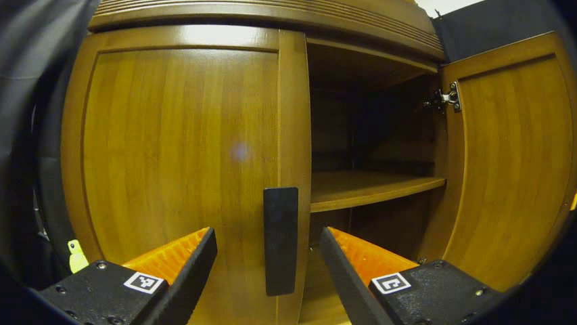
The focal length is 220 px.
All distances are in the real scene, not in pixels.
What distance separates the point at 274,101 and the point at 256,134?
0.129ft

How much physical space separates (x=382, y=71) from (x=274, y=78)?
0.22m

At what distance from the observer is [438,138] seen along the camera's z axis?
0.32 meters

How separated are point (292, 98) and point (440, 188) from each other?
1.072ft

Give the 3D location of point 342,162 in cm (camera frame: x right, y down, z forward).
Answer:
(15.5, 0.4, 60.5)

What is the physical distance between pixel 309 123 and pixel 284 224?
0.11m

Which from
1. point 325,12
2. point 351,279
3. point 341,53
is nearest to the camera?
point 351,279

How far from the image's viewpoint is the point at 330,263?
127 millimetres

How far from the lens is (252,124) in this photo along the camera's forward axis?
0.19 m

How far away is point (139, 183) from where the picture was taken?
16.1 cm

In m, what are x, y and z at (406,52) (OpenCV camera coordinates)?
(0.181, -0.175, 0.247)

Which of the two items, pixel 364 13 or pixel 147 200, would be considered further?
pixel 364 13

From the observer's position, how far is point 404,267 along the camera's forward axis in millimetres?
90

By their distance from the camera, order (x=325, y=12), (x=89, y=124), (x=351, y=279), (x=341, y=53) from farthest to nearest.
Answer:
(x=341, y=53), (x=325, y=12), (x=89, y=124), (x=351, y=279)

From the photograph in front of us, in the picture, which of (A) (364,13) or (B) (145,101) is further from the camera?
(A) (364,13)

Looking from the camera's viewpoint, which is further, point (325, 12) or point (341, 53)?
point (341, 53)

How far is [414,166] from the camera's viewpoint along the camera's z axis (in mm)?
383

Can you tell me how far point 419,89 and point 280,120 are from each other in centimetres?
32.1

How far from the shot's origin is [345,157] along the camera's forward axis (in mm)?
607

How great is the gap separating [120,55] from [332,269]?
0.27 m

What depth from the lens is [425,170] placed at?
1.159 feet

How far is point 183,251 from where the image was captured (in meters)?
0.11

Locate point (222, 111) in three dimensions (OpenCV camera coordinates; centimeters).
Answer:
(-5.8, -5.0, 17.8)
